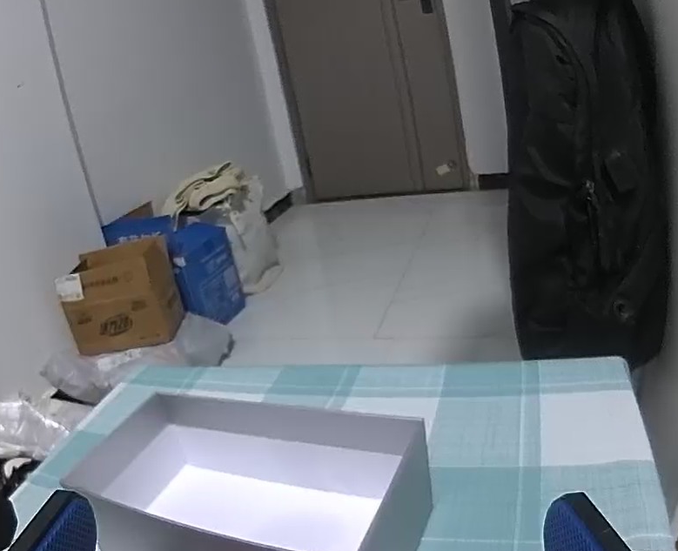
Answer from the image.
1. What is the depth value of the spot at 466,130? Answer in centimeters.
It's 243.1 cm away.
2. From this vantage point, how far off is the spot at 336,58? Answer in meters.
Somewhere near 2.454 m.
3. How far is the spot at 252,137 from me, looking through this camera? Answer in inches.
It's 95.0 in away.
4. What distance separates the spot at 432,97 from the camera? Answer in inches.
It's 94.7 in away.
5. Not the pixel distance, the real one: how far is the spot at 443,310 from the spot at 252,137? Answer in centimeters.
139.5 cm or so.
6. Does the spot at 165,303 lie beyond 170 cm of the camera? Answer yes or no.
no
